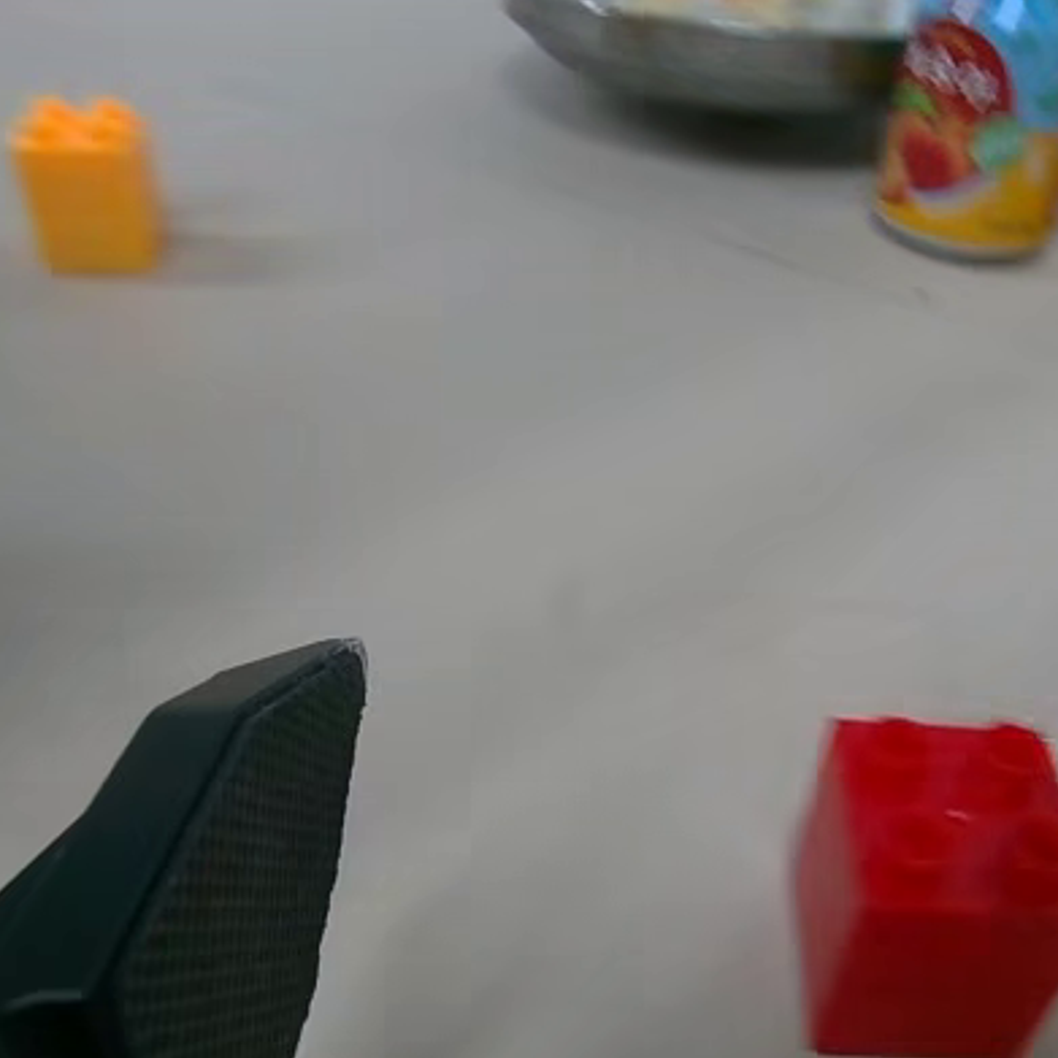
closer to camera (the yellow-orange cube @ (82, 161) vs the red cube @ (948, 897)): the red cube
the yellow-orange cube @ (82, 161) real width: 3.4 centimetres
distance from the yellow-orange cube @ (82, 161) to the red cube @ (948, 897): 29.4 centimetres
